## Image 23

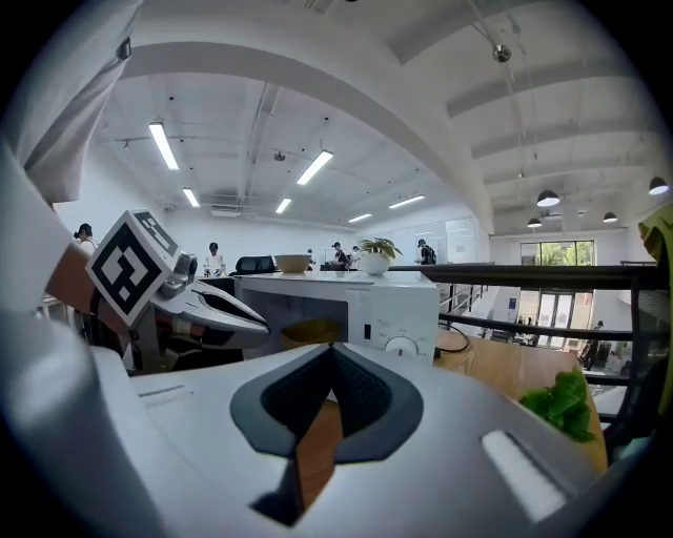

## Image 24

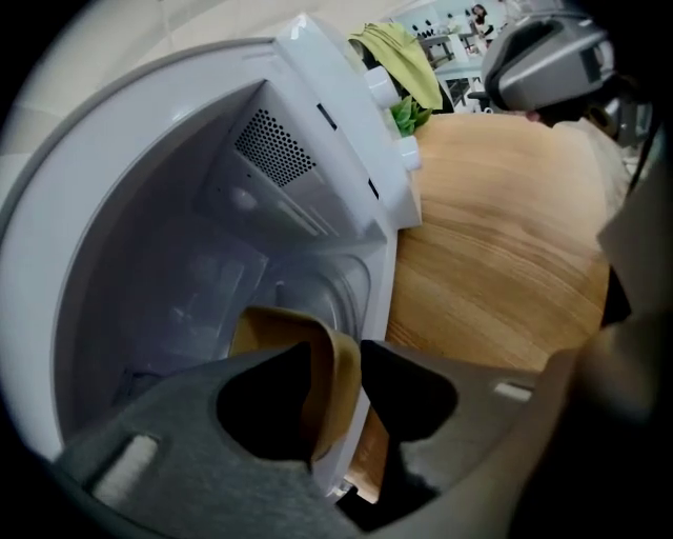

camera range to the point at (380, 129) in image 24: 105 mm
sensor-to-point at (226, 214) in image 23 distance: 4590 mm
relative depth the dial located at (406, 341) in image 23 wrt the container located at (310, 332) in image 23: -303 mm
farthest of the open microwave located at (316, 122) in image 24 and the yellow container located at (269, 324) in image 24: The yellow container
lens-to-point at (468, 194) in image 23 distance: 2091 mm
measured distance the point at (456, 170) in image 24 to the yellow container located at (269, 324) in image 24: 365 mm
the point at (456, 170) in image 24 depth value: 210 mm
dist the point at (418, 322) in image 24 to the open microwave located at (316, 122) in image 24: 210 mm
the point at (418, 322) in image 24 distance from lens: 163 mm
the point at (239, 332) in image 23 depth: 138 mm
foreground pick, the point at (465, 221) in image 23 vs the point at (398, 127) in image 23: The point at (398, 127) in image 23
